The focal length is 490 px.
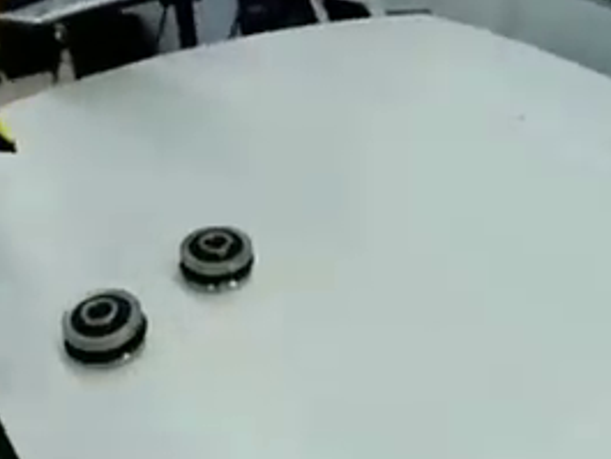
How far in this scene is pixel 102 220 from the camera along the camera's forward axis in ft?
1.022

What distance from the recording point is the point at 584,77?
639 millimetres

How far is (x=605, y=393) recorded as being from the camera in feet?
0.697

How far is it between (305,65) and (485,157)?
269 millimetres

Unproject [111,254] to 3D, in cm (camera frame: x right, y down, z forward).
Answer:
(-11.8, 1.5, 28.3)

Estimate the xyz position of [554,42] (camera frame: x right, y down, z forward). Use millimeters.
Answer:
(860, -628, 1408)

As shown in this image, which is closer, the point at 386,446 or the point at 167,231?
the point at 386,446

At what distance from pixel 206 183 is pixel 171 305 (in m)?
0.123

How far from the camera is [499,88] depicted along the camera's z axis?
54.4 centimetres

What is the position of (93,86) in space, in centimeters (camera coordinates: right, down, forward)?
(-25.1, -18.1, 54.1)

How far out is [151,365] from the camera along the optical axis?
0.219 m

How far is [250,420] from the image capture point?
0.653 feet

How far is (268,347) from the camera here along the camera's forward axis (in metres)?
0.232

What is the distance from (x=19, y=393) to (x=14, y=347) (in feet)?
0.106

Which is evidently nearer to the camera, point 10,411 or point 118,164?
point 10,411

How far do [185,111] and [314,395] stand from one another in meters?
0.333

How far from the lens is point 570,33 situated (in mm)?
1355

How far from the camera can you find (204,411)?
201 millimetres

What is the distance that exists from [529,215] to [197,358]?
0.831 ft

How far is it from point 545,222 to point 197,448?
0.280 meters

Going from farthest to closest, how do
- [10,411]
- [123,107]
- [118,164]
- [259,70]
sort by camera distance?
[259,70]
[123,107]
[118,164]
[10,411]

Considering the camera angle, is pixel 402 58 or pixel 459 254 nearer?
pixel 459 254

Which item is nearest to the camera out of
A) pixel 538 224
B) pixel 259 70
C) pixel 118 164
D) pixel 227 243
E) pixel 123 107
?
pixel 227 243
